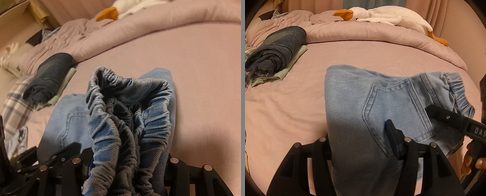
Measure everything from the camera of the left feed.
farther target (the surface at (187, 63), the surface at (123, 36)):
surface at (123, 36)
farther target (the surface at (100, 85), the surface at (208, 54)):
surface at (208, 54)
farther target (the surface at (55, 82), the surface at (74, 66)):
surface at (74, 66)
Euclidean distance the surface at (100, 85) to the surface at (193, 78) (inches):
5.6
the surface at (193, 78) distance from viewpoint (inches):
6.1
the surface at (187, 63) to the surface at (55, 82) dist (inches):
15.6
